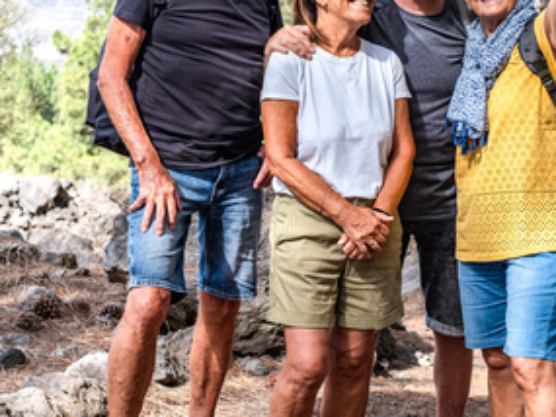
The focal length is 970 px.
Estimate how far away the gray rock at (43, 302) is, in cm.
747.7
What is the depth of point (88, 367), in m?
5.004
